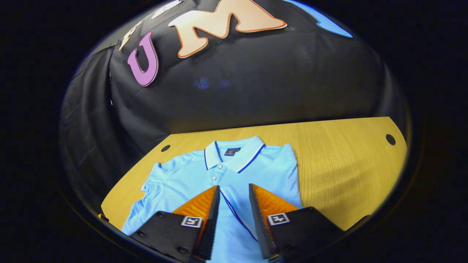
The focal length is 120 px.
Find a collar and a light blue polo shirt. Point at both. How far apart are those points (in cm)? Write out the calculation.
Collar: at (252, 144), depth ≈ 30.5 cm
Light blue polo shirt: at (260, 164), depth ≈ 24.5 cm
Offset across the image ≈ 4.6 cm
Depth offset = 30.5 - 24.5 = 6.0 cm
Distance = √(offset across the image² + depth offset²) = √(4.6² + 6.0²) = 7.6 cm
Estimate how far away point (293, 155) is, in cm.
21.0
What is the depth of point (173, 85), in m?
0.358
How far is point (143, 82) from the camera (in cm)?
36.4
